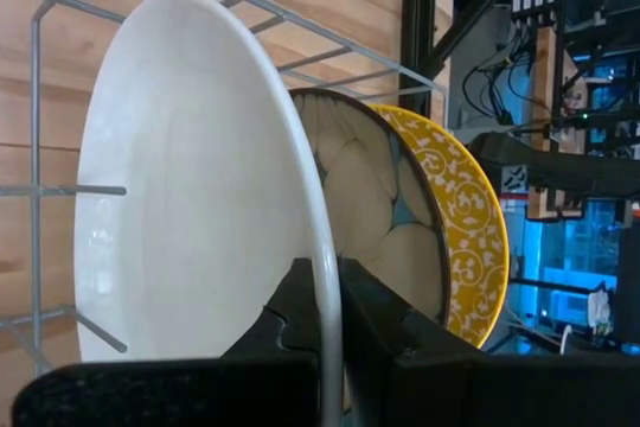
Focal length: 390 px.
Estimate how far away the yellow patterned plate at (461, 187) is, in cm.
24.8
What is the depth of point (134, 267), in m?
0.21
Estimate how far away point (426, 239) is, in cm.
18.2
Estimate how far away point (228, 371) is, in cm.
3.5
